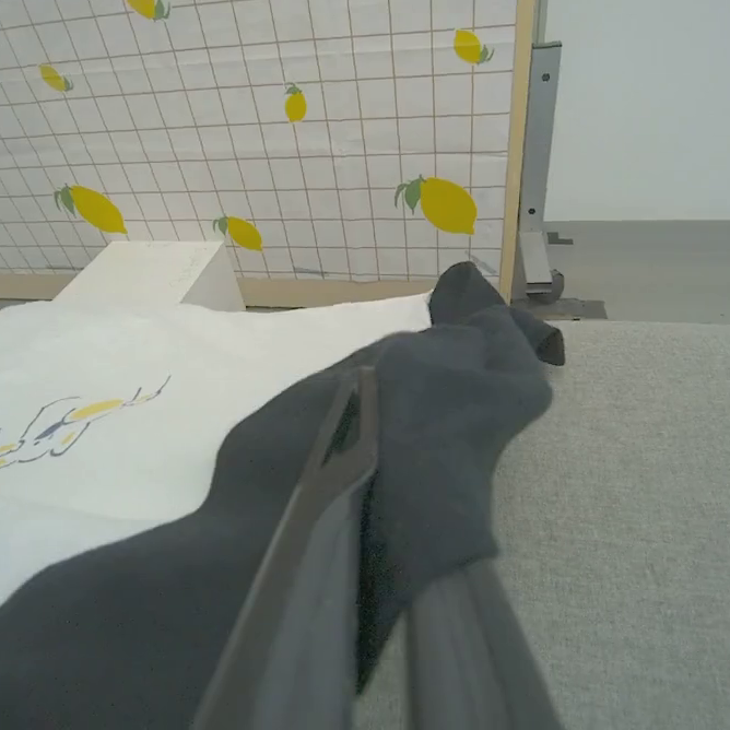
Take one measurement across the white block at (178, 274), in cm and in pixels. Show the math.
True span ~ 25.3 cm
Opposite edges: (79, 272), (236, 276)
Span in the image = sqrt((236 - 79)**2 + (276 - 272)**2) = 157 px
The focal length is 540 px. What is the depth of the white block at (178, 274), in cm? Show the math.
Depth = focal length * true span / span in the image = 540 * 25.3 / 157 = 87.0 cm
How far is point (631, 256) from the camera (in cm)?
98.7
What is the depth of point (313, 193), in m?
0.804
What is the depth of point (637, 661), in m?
0.177
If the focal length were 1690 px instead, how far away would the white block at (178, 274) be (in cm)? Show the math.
Depth = focal length * true span / span in the image = 1690 * 25.3 / 157 = 272.3 cm
